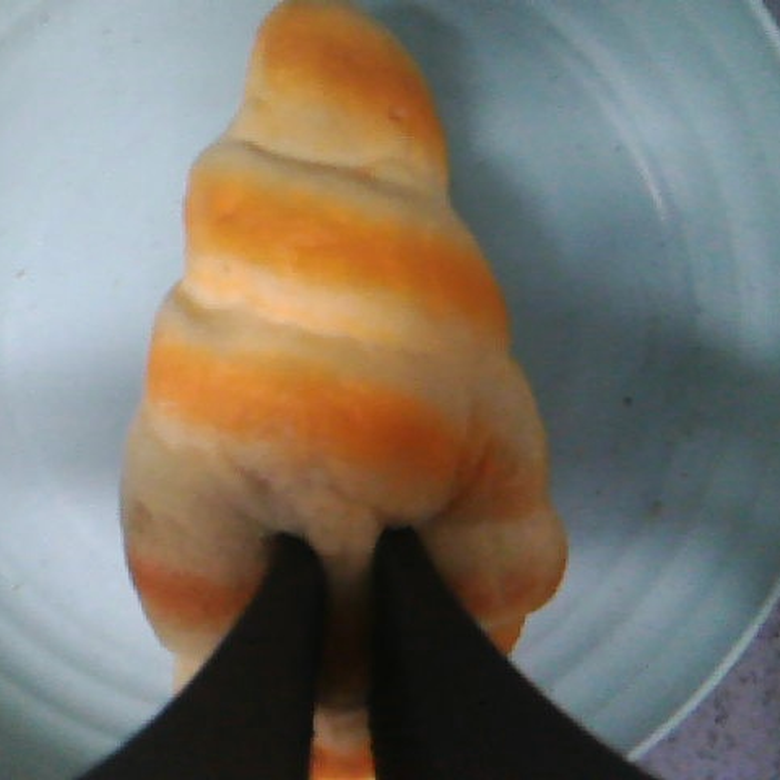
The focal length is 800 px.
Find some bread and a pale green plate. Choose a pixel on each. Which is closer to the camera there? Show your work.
Bread: at (337, 397), depth ≈ 11.9 cm
Pale green plate: at (647, 190), depth ≈ 16.3 cm
Comparison: 11.9 < 16.3
Closer: bread
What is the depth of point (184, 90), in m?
0.151
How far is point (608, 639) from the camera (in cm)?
18.2
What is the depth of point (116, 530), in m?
0.165
